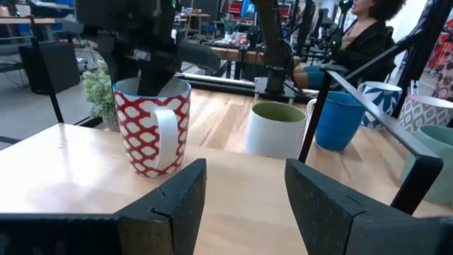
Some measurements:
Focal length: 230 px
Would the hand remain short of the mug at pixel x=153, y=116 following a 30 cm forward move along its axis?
nope

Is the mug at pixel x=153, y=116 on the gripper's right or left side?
I'd say left.

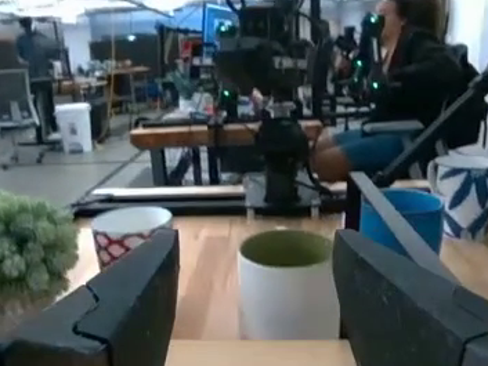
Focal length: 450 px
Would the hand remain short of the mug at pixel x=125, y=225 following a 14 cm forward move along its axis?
yep

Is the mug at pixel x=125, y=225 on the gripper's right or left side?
I'd say left.

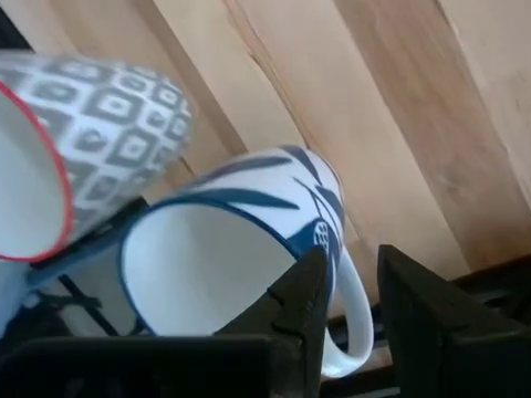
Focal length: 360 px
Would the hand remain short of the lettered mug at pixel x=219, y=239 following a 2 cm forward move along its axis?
yep

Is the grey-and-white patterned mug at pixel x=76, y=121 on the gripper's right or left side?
I'd say left.

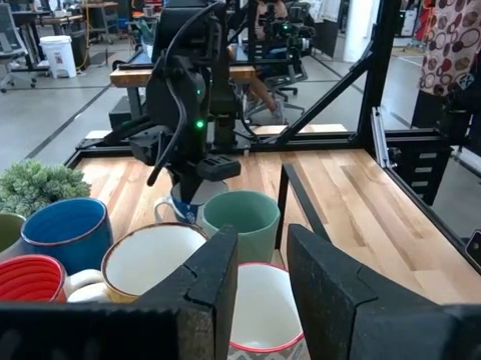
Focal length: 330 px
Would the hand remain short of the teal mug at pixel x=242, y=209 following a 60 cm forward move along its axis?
nope

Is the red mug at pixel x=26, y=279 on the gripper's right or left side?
I'd say left.

